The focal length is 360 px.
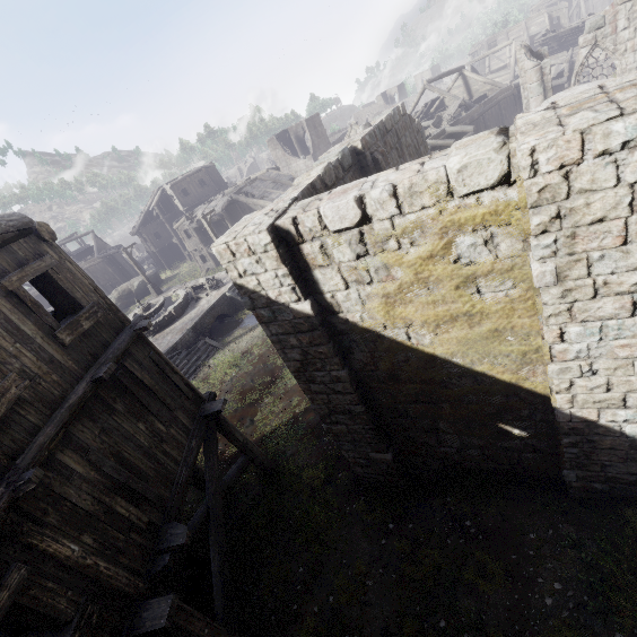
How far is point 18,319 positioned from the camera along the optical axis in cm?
614

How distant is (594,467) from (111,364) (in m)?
8.92

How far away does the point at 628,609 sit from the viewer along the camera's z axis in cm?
495

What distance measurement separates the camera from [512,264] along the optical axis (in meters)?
4.69

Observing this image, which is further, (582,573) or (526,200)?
(582,573)

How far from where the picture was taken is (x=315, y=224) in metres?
5.51

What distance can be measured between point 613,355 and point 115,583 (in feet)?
26.2

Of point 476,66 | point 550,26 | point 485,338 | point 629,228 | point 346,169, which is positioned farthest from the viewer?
point 476,66

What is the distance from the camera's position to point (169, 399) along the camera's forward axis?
860 cm

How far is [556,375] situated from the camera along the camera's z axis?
201 inches

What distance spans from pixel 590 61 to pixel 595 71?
1097mm

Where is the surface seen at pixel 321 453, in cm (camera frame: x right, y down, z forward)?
(11, 449, 1182)

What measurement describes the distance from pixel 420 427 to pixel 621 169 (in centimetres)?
560

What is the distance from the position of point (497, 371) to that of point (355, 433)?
357 cm

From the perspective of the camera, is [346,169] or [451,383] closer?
[451,383]

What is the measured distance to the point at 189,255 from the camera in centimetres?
4701

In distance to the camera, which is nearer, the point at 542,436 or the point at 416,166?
the point at 416,166

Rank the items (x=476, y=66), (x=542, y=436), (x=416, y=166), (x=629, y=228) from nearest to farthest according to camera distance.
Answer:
(x=629, y=228) < (x=416, y=166) < (x=542, y=436) < (x=476, y=66)

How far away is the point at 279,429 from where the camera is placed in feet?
46.4

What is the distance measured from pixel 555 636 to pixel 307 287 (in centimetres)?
665

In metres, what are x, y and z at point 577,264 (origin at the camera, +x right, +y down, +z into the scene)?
(3.00, -0.62, 4.12)

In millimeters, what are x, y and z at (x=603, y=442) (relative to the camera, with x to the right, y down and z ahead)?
(4550, 1973, 5547)

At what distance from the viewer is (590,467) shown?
5980 mm
